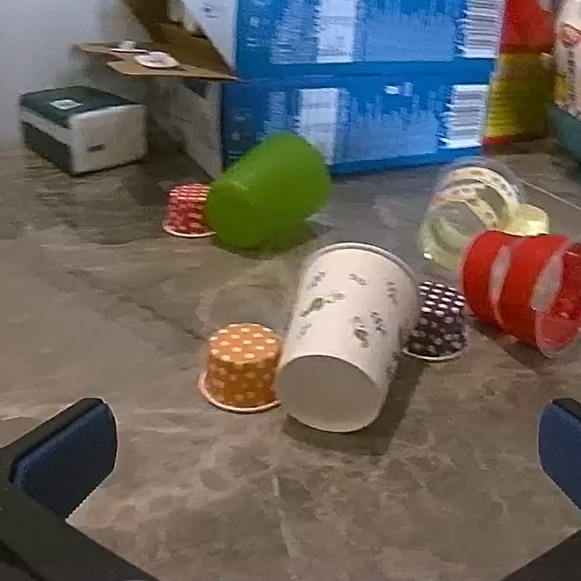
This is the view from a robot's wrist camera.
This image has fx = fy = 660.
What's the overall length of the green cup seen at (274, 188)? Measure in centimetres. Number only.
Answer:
10.2
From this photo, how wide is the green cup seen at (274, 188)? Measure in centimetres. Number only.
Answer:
7.0
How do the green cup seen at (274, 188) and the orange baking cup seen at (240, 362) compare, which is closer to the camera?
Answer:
orange baking cup
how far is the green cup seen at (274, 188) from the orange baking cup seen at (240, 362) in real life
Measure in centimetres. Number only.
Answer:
19.3
